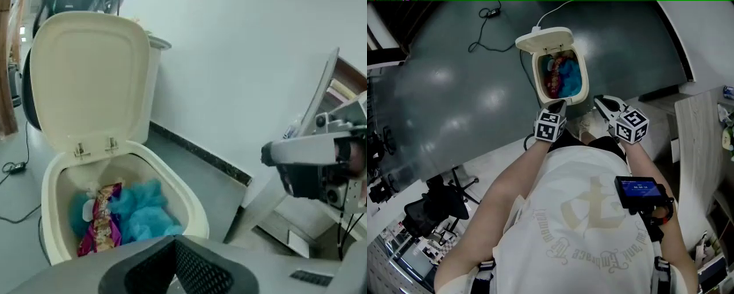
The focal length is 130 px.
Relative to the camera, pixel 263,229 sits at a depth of 67.0 cm.
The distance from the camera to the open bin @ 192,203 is 18.4 cm.
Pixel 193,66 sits 99.4 cm from the camera.
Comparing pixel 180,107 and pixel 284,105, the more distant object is pixel 180,107.
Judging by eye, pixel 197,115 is 109.1 cm from the camera.
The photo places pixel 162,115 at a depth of 128.4 cm.
